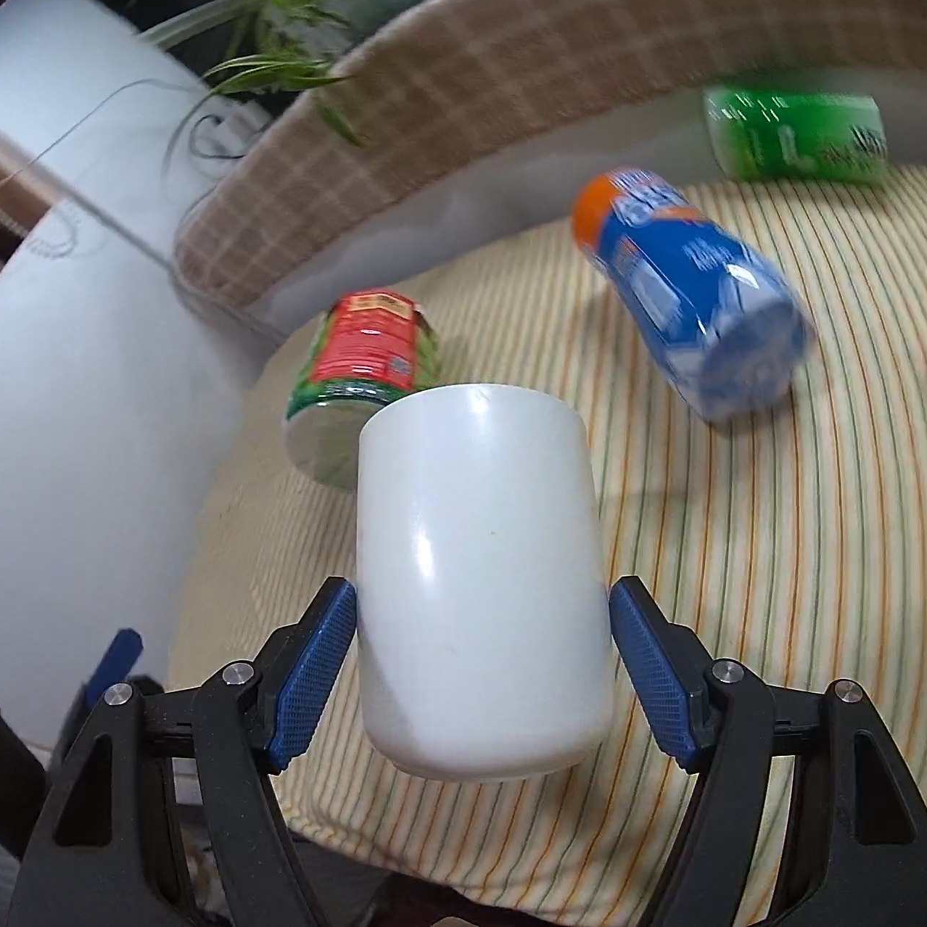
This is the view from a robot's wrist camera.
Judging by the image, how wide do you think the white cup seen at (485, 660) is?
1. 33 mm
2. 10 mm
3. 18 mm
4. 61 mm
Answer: 4. 61 mm
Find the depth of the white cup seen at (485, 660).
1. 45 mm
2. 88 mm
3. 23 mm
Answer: 2. 88 mm
